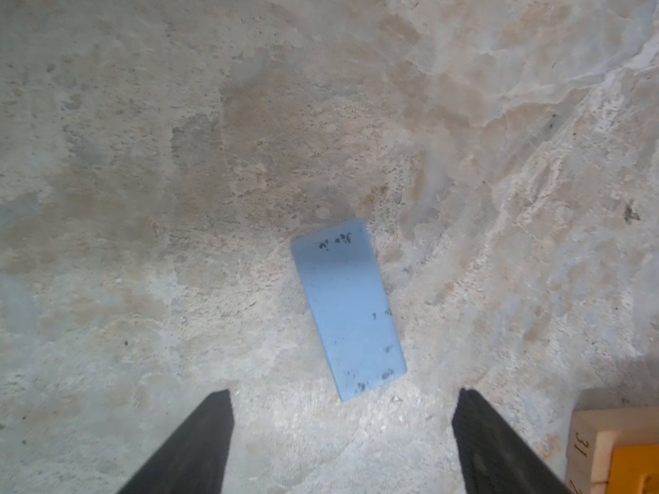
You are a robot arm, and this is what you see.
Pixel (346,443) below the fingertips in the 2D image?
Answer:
Yes.
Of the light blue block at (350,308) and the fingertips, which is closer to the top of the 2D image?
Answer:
The light blue block at (350,308).
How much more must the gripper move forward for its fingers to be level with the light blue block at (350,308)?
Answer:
0.042 m.
